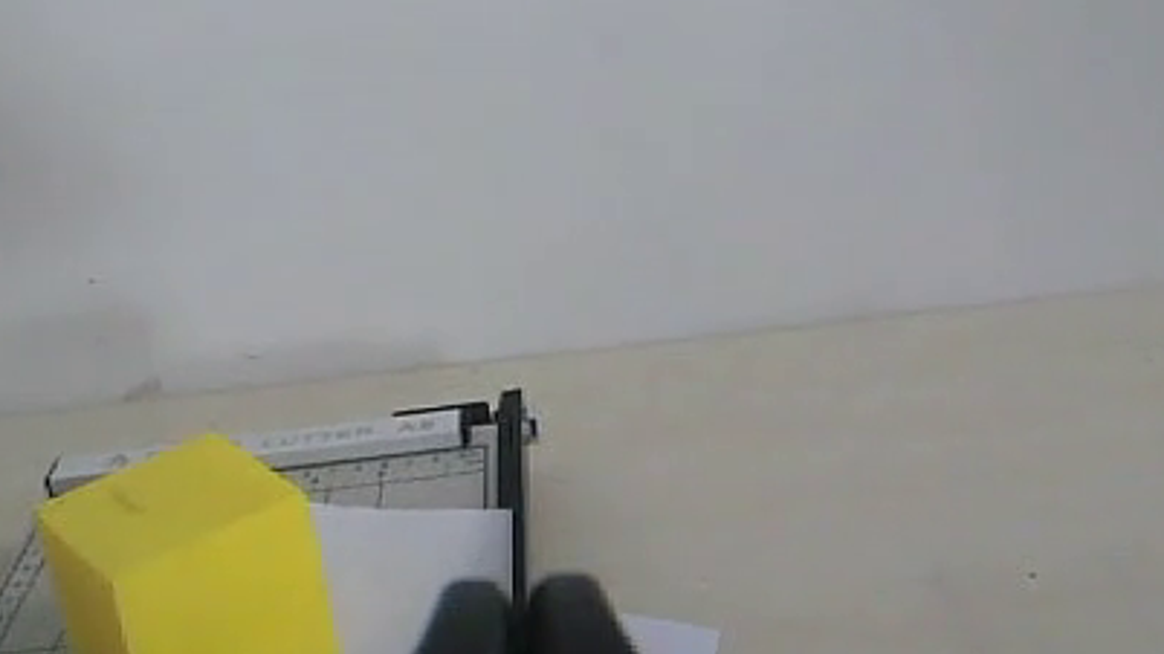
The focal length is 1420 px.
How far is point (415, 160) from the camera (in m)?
0.670
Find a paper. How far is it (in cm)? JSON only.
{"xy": [392, 559], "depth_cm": 48.6}
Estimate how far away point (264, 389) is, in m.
0.722
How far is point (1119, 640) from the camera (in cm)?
46.1
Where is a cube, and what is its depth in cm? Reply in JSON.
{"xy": [186, 562], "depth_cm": 39.7}
